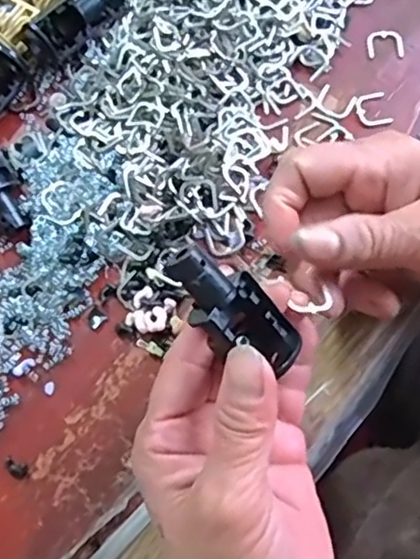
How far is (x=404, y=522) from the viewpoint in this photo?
0.312 metres

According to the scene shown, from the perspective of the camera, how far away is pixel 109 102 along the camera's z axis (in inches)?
12.79

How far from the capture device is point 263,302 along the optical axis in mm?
222

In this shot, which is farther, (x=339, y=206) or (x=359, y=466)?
(x=359, y=466)

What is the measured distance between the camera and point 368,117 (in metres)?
0.329

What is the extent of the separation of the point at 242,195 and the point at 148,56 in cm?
9.1

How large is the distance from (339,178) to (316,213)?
1.7 centimetres

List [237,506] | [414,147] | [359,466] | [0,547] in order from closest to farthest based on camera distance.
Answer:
[237,506], [414,147], [0,547], [359,466]

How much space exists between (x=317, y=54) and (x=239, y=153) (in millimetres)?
74

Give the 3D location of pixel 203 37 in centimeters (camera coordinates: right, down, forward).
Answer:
(-0.3, -13.0, 32.3)

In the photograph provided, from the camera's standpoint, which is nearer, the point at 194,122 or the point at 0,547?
the point at 0,547

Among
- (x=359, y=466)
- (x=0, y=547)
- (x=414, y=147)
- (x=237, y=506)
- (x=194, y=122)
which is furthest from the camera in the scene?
(x=359, y=466)

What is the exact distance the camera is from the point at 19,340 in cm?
30.2

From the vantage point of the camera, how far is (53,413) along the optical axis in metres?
0.298

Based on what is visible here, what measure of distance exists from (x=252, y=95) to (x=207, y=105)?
1.02 inches

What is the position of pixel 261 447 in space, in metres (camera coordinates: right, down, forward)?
(0.016, 0.053, 0.206)

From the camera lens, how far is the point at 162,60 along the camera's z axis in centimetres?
32.2

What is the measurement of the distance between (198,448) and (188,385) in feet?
0.073

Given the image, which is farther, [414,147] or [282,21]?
[282,21]

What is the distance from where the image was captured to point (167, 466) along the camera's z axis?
22.3 centimetres

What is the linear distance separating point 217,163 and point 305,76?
0.073 m

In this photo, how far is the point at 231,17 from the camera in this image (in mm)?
325

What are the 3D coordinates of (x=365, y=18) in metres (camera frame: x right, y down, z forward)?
(0.088, -0.148, 0.346)
